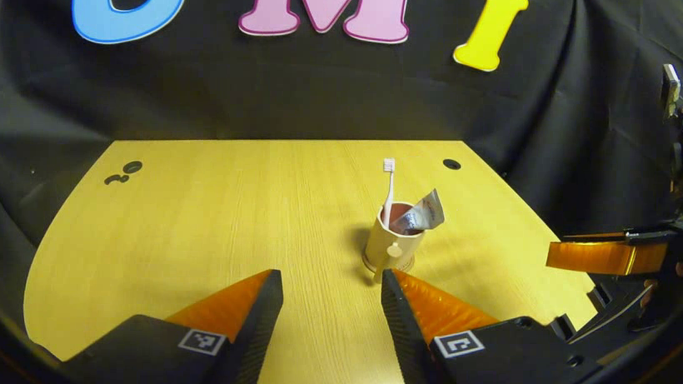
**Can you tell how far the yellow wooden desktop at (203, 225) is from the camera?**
The yellow wooden desktop at (203, 225) sits about 43.2 cm away.

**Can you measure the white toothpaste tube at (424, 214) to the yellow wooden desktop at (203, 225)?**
The distance is about 36.7 cm.

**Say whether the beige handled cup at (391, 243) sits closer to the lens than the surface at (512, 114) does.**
Yes.

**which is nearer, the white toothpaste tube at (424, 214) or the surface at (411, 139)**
Should be the white toothpaste tube at (424, 214).

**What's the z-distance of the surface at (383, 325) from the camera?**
The camera is 33.7 cm from the surface at (383, 325).

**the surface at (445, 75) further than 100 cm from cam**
No.

